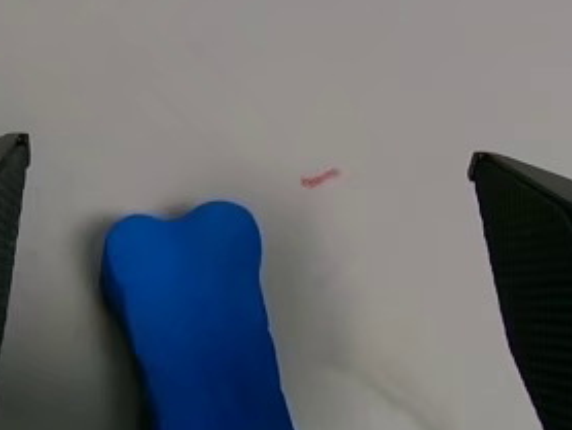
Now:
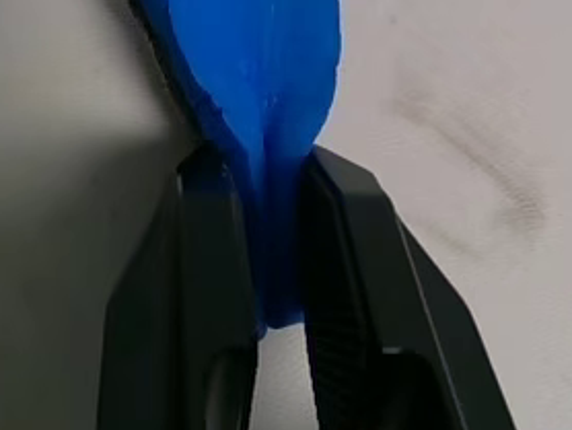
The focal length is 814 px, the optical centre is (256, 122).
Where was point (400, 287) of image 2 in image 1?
on the gripper
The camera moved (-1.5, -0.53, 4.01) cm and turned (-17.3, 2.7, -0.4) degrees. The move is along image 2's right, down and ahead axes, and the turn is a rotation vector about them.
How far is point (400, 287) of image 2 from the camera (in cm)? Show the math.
In image 1: it moves with the camera, so can't triangulate
Depth ≈ 9.4 cm
